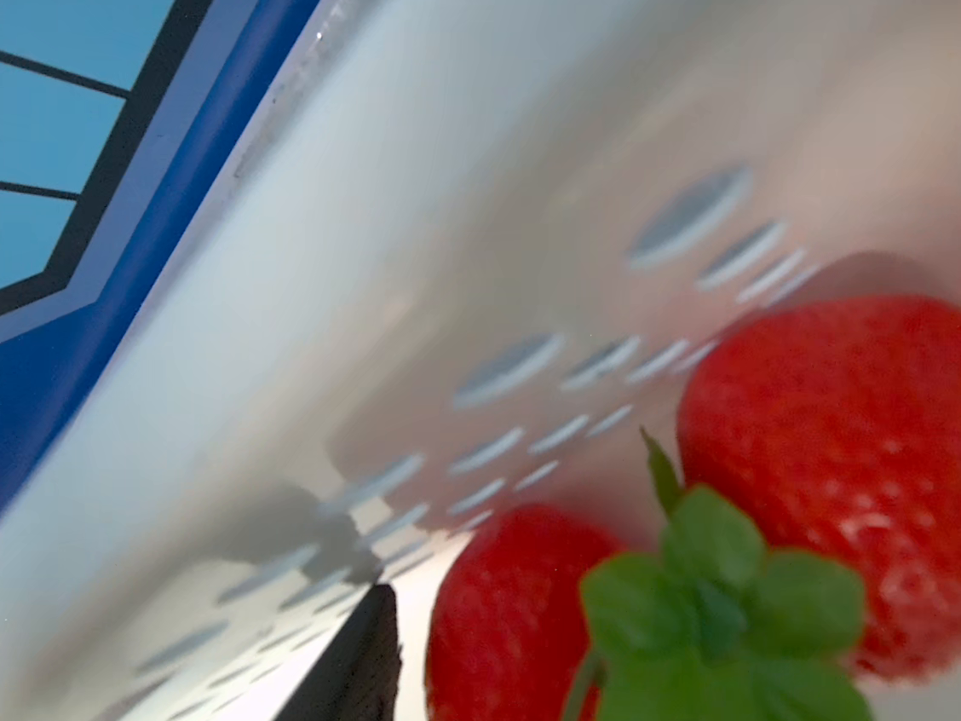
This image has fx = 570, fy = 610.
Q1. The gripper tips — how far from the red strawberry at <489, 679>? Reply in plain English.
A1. Measured at the fingertips, my distance to the red strawberry at <489, 679> is 1.2 cm.

